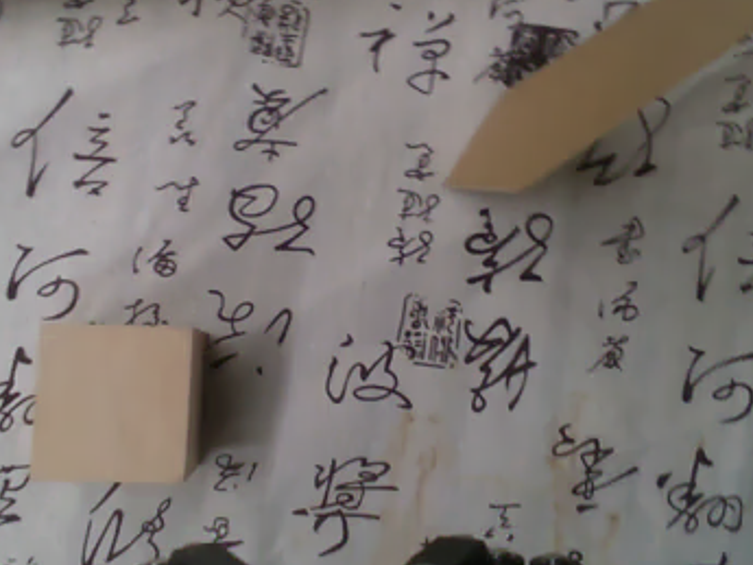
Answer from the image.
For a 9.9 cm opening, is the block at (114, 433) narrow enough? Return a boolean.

True

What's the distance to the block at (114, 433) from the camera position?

38.3 cm.

